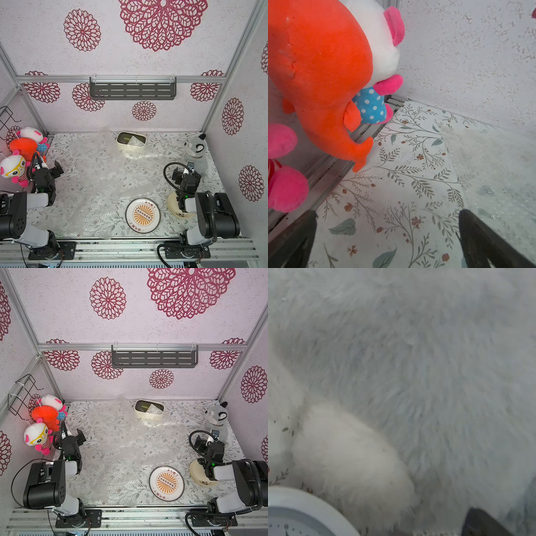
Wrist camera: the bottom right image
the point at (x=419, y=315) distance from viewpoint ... 12.1 cm
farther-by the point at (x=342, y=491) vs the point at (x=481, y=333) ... 2.4 cm
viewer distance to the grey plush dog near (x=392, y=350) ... 12.4 cm
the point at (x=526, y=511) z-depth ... 17.1 cm
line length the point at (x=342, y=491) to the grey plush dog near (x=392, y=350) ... 6.3 cm
